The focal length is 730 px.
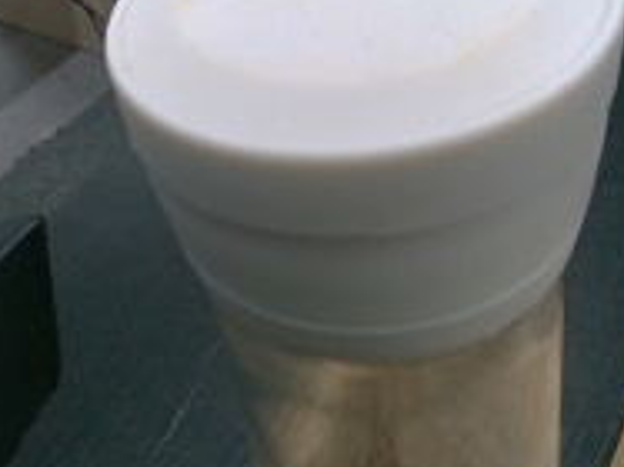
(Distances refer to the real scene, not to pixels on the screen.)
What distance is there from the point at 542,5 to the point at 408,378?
0.180 feet

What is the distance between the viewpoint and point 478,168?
0.08 meters

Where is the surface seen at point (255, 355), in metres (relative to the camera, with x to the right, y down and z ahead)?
(-0.009, 0.019, 0.115)

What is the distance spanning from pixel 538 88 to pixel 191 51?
4.4 cm

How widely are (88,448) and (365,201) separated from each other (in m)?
0.16

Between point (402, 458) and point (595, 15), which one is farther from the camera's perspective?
point (402, 458)

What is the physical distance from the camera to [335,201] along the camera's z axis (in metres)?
0.08

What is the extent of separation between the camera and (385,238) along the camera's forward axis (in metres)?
0.09

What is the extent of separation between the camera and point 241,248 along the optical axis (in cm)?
9.4

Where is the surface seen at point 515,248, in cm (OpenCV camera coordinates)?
(2.6, 0.2, 9.3)

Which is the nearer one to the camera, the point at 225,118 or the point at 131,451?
the point at 225,118

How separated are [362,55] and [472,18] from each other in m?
0.01

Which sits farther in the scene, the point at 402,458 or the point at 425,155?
the point at 402,458

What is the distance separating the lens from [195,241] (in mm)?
102

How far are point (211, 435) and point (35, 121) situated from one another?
1.67 metres

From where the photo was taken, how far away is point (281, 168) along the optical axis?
3.22 inches

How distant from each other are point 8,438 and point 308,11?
6.4 centimetres

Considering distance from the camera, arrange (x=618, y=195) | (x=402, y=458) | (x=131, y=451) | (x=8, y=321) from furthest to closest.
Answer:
(x=618, y=195), (x=131, y=451), (x=402, y=458), (x=8, y=321)

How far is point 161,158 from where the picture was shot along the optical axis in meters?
0.09

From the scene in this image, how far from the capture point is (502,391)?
116 mm

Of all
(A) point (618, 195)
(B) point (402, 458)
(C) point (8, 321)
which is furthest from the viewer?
(A) point (618, 195)

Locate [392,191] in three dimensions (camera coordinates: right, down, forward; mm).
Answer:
(9, -5, 81)

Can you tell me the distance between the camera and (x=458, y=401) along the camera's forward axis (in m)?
0.11
